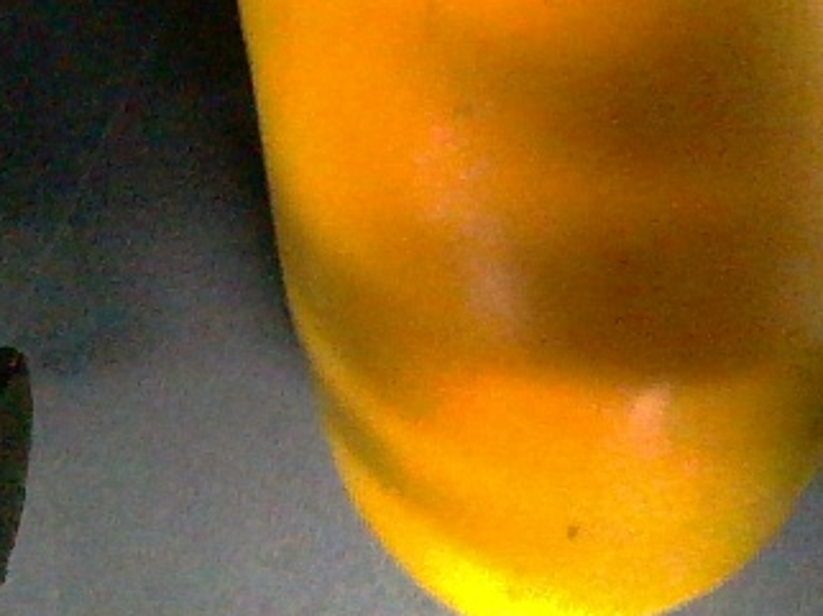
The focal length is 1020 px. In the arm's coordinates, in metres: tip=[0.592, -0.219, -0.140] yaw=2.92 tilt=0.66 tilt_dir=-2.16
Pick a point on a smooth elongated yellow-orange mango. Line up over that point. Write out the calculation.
Smooth elongated yellow-orange mango: at (568, 106)
Where the gripper would land: (443, 393)
Offset right in the image: about 0.001 m
Offset up in the image: about 0.025 m
Image right, in the arm's axes = (cos(yaw), sin(yaw)) = (cos(2.92), sin(2.92)) = (-0.976, 0.220)
Image up, in the arm's axes = (-sin(yaw), cos(yaw)) = (-0.220, -0.976)
Move = offset right * image right + offset up * image up = 0.001 * (-0.976, 0.220) + 0.025 * (-0.220, -0.976) = (-0.006, -0.024) m
Goal = tip + move = (0.592, -0.219) + (-0.006, -0.024) = (0.586, -0.243) m
Distance to move = sqrt((-0.006)^2 + (-0.024)^2) = 0.025 m
Lined up before the move (within 0.02 m)? 0.025 >= 0.02, so no
